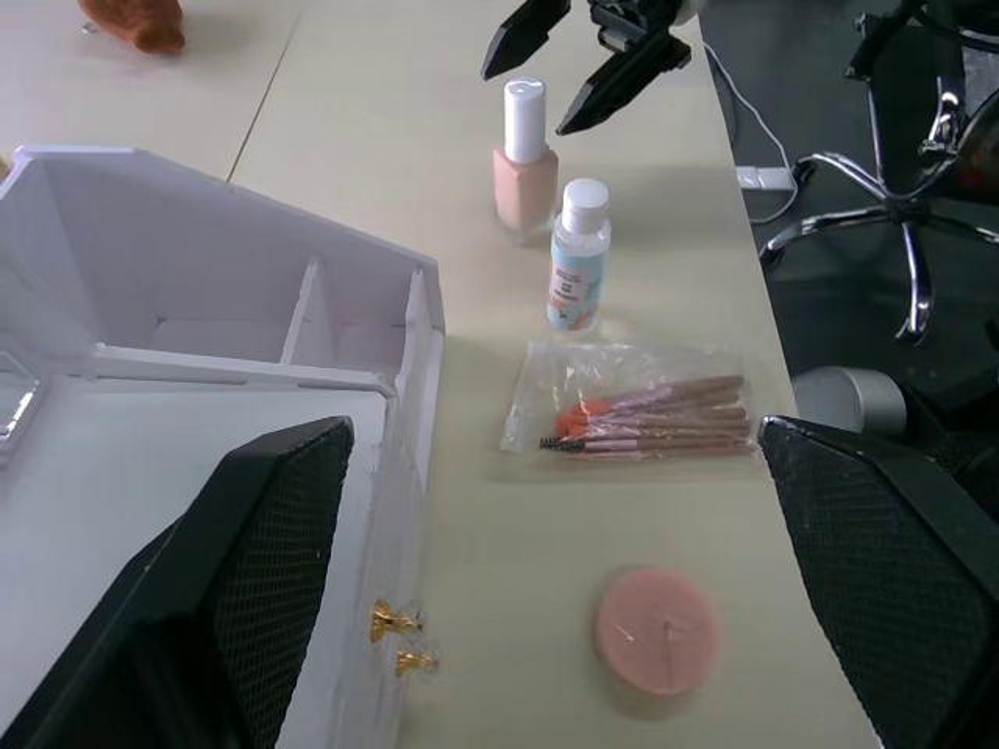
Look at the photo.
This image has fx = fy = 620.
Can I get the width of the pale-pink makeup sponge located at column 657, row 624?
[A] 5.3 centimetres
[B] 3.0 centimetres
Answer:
A
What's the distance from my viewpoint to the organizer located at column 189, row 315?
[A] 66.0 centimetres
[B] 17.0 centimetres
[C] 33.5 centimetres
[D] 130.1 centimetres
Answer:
C
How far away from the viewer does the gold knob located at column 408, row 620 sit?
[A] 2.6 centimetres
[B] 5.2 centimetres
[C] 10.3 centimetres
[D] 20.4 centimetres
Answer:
D
